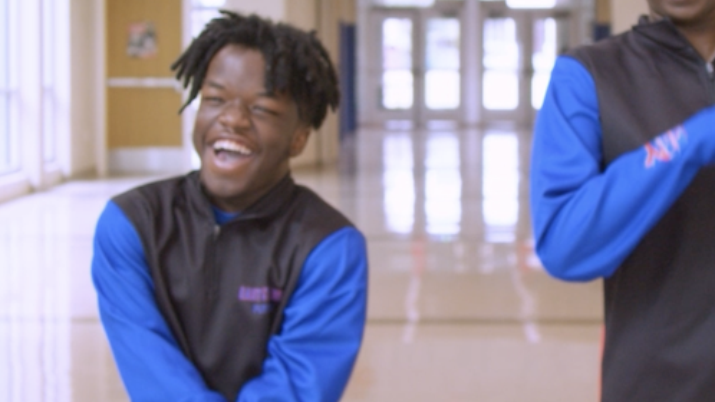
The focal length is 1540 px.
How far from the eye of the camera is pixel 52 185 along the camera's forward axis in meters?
17.2

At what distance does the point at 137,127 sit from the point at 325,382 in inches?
665

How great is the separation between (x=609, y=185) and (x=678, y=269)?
193 mm

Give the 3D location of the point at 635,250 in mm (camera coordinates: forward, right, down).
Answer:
(2218, 402, 72)

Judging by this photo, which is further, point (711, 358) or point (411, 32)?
point (411, 32)

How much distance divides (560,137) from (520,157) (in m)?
19.0

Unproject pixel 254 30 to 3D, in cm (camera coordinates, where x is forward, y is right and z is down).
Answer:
(244, -16, -27)

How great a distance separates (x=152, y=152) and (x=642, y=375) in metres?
17.1

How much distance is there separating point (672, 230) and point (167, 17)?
17033 mm

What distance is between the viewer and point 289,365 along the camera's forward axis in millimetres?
2278

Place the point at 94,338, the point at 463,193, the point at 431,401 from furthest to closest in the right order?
the point at 463,193 → the point at 94,338 → the point at 431,401

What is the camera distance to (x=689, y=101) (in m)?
2.24

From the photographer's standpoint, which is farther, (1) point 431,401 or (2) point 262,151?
(1) point 431,401

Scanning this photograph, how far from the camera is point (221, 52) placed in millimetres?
2444

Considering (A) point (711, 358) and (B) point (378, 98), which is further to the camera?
(B) point (378, 98)

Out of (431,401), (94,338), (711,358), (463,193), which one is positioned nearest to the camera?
(711,358)

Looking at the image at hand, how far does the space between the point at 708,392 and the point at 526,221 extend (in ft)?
34.9

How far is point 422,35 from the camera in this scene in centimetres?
3075

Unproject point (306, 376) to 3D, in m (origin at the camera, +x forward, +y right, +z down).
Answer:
(2.25, -0.07, 0.25)

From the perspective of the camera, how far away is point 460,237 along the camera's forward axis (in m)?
11.7

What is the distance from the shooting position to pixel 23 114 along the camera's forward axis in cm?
1667

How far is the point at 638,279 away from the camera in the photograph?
2215 millimetres

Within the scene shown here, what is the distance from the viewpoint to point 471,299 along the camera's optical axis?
8799 millimetres
